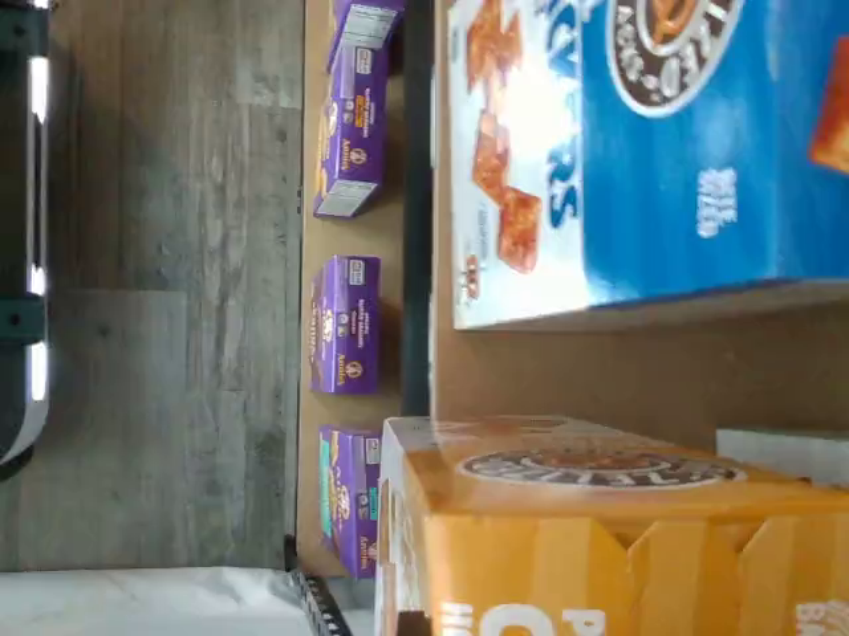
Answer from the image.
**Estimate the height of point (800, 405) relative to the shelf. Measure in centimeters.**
0.0

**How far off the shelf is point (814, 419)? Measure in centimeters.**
0.0

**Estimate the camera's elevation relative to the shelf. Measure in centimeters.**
33.5

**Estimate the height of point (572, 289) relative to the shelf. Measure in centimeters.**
12.4

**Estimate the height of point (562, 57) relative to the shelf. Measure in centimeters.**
12.3

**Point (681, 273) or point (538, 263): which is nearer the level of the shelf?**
point (538, 263)

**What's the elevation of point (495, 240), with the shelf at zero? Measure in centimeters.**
6.0

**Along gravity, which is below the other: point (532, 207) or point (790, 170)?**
point (532, 207)

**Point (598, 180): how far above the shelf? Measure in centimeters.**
14.3

